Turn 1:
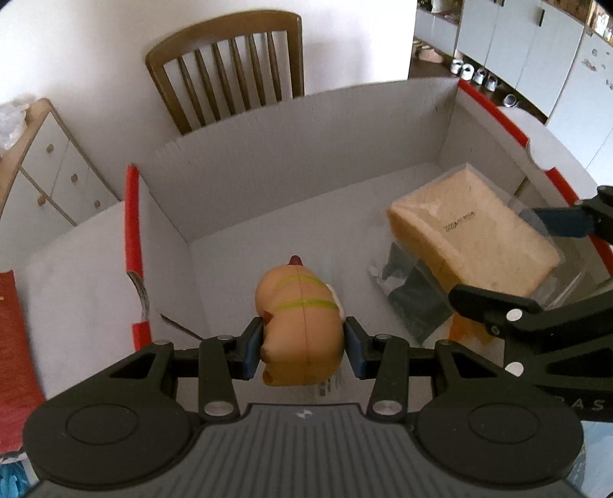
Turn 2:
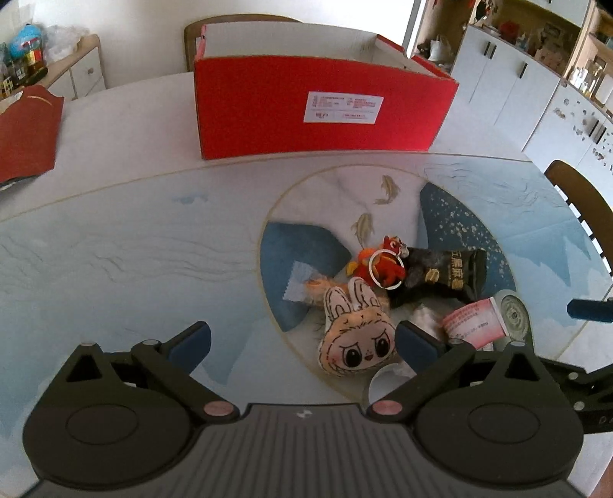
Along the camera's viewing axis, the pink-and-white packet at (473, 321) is 0.145 m out.
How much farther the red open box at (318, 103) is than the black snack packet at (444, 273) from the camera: 0.064 m.
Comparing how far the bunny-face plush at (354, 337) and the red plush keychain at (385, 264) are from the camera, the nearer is the bunny-face plush.
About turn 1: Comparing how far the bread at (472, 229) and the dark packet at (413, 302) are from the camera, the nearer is the bread.
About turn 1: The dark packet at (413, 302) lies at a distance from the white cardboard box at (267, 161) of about 0.147 m.
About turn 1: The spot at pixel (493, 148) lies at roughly 0.188 m from the camera.
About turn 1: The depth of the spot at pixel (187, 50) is 0.605 m.
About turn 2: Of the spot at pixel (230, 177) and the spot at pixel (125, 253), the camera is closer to the spot at pixel (125, 253).
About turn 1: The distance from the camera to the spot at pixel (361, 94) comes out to 0.183 m.
